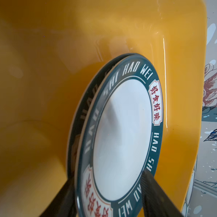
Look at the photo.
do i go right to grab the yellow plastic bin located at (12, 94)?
no
